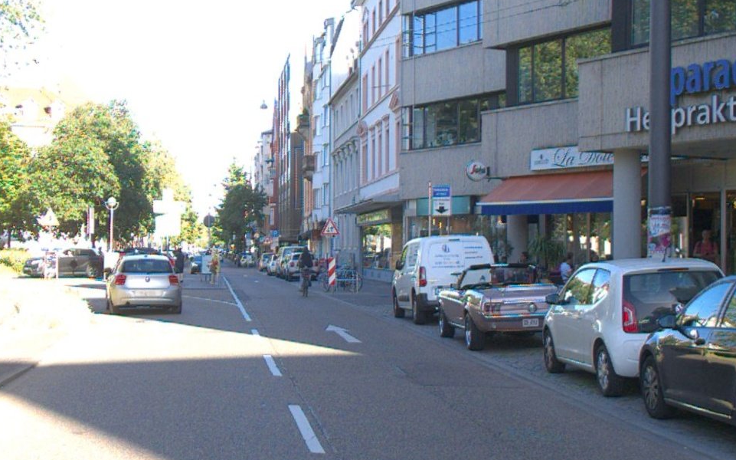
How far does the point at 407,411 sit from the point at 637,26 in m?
18.4

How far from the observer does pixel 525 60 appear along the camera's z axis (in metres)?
39.3

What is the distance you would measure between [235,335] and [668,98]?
10.8m

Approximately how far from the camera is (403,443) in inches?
404

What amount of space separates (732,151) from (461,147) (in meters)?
22.5

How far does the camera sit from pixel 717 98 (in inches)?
999

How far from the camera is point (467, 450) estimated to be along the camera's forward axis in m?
9.94

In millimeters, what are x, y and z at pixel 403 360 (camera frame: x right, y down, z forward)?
(498, 1793, 17914)

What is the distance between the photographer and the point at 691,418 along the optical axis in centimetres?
1240

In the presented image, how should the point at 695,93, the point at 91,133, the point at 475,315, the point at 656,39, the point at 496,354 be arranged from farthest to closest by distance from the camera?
1. the point at 91,133
2. the point at 695,93
3. the point at 656,39
4. the point at 475,315
5. the point at 496,354

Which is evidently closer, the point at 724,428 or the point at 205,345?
the point at 724,428

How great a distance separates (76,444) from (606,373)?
23.3 feet

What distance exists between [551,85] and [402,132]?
62.2 feet

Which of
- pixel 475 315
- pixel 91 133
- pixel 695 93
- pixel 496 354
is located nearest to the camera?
pixel 496 354

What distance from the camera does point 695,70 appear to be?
85.9ft

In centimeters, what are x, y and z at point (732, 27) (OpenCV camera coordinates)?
(865, -459, 3058)

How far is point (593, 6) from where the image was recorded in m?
35.5

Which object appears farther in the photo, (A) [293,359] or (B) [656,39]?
(B) [656,39]

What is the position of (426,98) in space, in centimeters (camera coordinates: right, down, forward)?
(251, -540, 5403)

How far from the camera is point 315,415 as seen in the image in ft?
38.5

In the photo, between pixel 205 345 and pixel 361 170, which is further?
pixel 361 170

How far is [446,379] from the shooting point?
15432mm

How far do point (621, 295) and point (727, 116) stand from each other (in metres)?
11.7
